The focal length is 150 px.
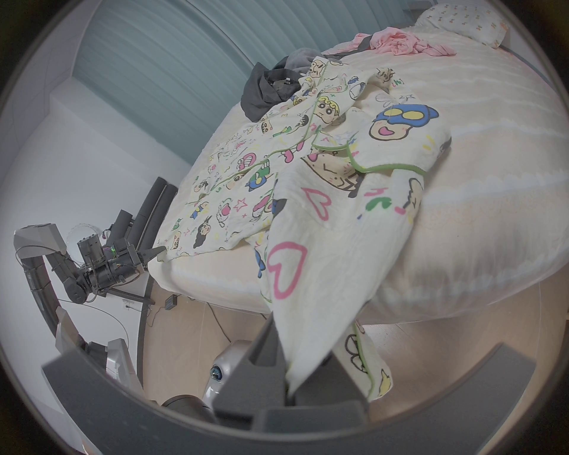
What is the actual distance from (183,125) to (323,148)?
7.347 ft

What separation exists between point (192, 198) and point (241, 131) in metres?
0.254

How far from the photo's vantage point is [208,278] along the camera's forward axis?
0.223m

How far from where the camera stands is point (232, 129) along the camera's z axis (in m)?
0.600

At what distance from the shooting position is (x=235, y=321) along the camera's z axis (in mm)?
679

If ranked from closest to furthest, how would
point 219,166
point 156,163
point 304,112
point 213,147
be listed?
point 304,112, point 219,166, point 213,147, point 156,163

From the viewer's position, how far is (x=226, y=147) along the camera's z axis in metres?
0.458

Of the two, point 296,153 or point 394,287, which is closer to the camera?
point 394,287

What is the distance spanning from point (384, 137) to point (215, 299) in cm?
31.8

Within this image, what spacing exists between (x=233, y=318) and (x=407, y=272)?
821 millimetres

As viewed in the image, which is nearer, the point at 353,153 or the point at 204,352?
the point at 353,153

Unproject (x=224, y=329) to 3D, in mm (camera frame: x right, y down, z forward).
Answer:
(-315, 533, 687)

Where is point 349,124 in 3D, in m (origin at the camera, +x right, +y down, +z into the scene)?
(0.087, -0.138, 0.172)

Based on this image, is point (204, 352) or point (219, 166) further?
point (204, 352)

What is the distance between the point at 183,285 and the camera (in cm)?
30.2

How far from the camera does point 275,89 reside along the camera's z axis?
1.101 ft

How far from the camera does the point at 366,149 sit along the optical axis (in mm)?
101

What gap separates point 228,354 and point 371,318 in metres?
0.409

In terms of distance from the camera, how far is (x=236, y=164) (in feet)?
0.982

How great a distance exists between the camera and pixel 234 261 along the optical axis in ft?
0.646

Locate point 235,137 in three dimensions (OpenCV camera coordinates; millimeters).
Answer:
(-159, -294, 443)

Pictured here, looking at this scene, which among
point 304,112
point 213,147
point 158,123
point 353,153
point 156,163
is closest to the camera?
point 353,153

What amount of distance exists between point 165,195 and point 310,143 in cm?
227.7
